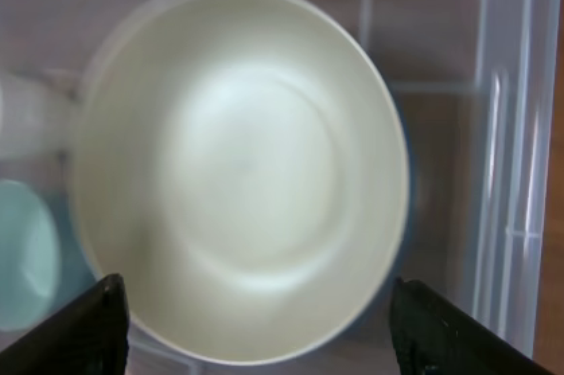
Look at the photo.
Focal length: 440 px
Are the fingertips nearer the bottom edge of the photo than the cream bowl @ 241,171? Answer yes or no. Yes
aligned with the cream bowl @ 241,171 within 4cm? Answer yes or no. No
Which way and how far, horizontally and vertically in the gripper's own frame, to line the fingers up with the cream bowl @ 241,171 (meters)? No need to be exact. left by 0.02, then down by 0.07
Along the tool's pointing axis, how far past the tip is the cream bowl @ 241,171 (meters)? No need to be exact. 0.18
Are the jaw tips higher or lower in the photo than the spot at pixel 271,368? Higher
